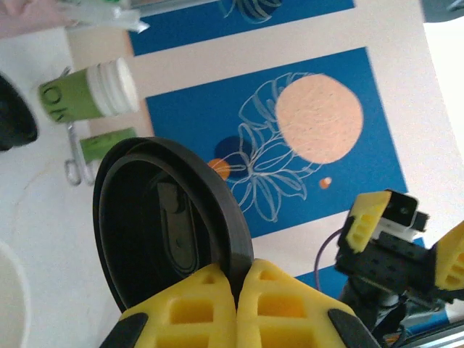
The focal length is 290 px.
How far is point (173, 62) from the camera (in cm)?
73.6
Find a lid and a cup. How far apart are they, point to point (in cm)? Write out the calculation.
Lid: at (168, 217), depth: about 12.9 cm
Cup: at (98, 90), depth: about 43.1 cm
Difference in the image plane: about 22.7 cm
Depth difference = 43.1 - 12.9 = 30.2 cm
Straight-line distance = sqrt(difference in the image plane^2 + depth difference^2) = sqrt(22.7^2 + 30.2^2) = 37.8 cm
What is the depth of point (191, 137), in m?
0.726
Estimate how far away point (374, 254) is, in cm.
30.5
